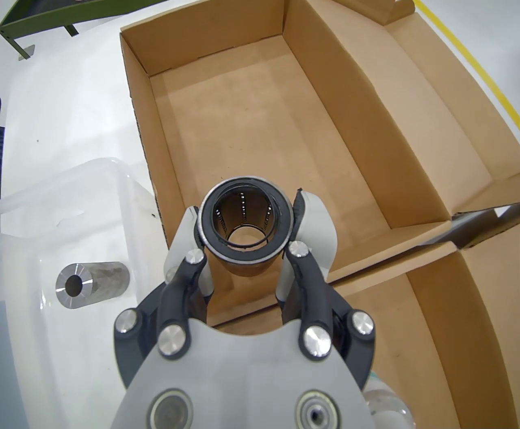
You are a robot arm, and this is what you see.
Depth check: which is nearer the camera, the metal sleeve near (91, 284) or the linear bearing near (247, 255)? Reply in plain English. Comparing how far the metal sleeve near (91, 284) and the linear bearing near (247, 255) are from the camera, the nearer is the linear bearing.
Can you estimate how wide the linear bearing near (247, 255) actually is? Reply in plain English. The breadth of the linear bearing near (247, 255) is about 2.0 inches.
